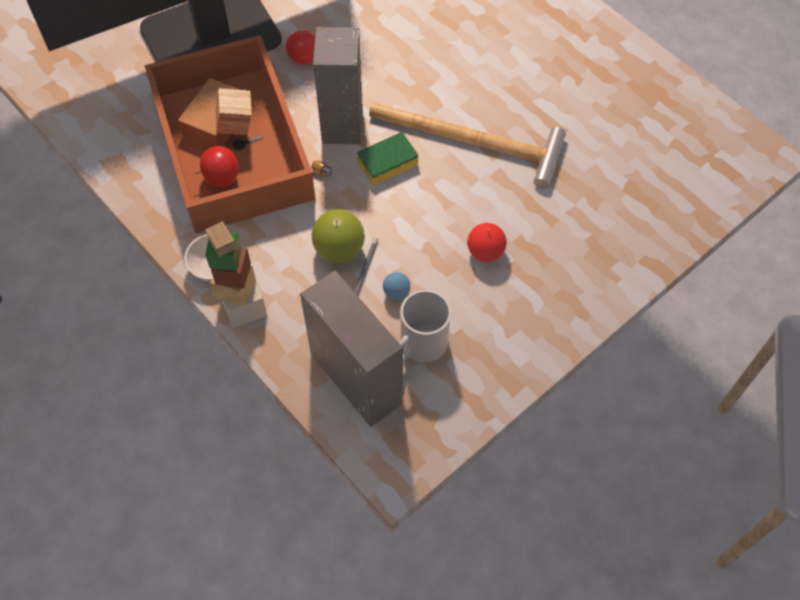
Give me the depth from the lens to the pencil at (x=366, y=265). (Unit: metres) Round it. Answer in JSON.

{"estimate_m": 1.5}

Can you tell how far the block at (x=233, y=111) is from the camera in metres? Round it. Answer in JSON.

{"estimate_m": 1.6}

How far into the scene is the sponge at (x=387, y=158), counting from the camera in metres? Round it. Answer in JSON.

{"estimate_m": 1.6}

